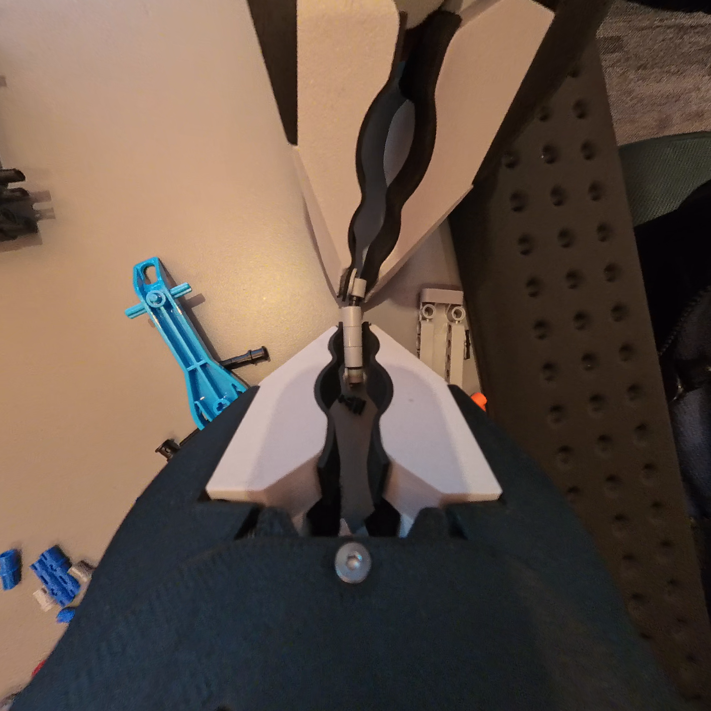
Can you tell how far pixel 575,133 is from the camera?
~6.0 inches.
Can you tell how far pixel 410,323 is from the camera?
~6.4 inches.
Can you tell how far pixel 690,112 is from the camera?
~40.5 inches.
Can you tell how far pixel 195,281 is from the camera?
~5.7 inches.
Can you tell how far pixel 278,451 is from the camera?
~2.9 inches.
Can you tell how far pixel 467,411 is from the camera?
~3.3 inches.
